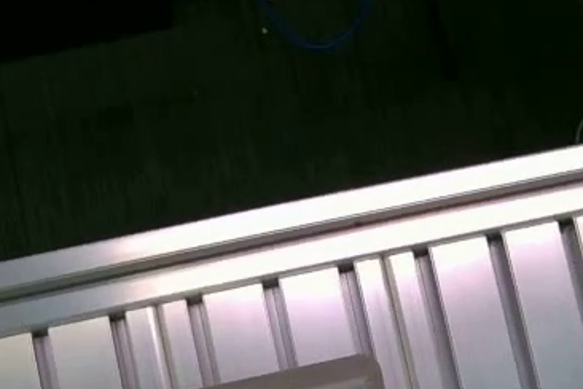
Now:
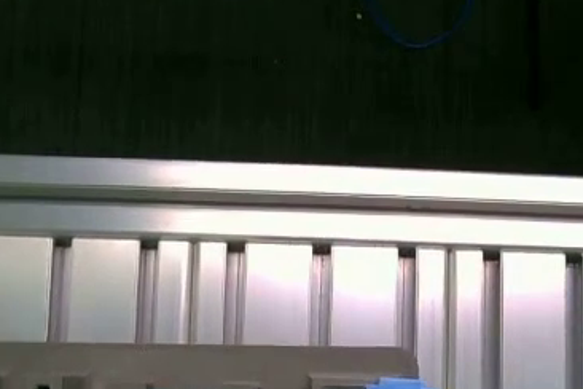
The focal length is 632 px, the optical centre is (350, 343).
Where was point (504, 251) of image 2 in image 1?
[430, 245]
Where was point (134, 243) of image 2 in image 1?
[103, 318]
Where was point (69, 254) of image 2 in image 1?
[47, 342]
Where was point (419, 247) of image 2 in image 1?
[356, 261]
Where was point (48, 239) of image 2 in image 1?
[26, 334]
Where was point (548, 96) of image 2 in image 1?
[463, 65]
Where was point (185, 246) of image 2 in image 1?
[149, 310]
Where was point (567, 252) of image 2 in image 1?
[487, 233]
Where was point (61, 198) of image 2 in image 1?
[28, 293]
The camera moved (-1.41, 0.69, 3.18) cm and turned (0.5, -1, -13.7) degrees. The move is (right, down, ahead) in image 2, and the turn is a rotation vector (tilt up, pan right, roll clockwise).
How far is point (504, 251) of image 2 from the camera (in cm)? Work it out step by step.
Match in image 1: (430, 245)
Lens distortion: small
Corrected for the turn = (430, 245) rotated by (-0.5, 1, 13.7) degrees = (461, 273)
Shift in x = 461 − 504 = -43 px
Pixels from centre = 461 − 350 = 111 px
Depth = (focal length × move right − pixels from centre × move ahead) / shift = (632 × (-1.41) − 111 × 3.18) / (-43) = (-891.12 − 352.98) / (-43) = -1244.1 / (-43) = 28.9 cm
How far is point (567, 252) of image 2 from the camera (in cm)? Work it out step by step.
Match in image 1: (487, 233)
Lens distortion: small
Corrected for the turn = (487, 233) rotated by (-0.5, 1, 13.7) degrees = (520, 275)
Shift in x = 520 − 567 = -47 px
Pixels from centre = 520 − 350 = 170 px
Depth = (focal length × move right − pixels from centre × move ahead) / shift = (632 × (-1.41) − 170 × 3.18) / (-47) = (-891.12 − 540.6) / (-47) = -1431.72 / (-47) = 30.5 cm
